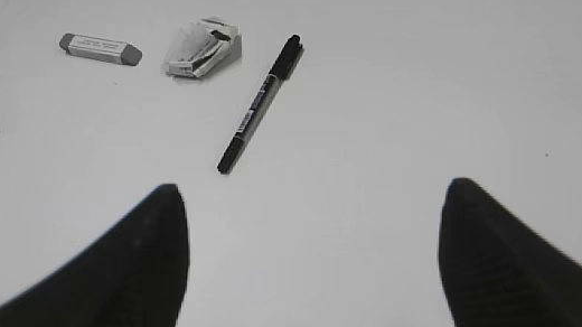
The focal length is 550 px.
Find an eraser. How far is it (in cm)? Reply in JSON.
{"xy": [123, 53], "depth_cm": 44.8}
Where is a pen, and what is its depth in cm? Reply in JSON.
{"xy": [280, 72], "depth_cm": 43.9}
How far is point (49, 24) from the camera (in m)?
0.480
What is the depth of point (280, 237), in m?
0.364
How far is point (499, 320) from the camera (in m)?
0.091
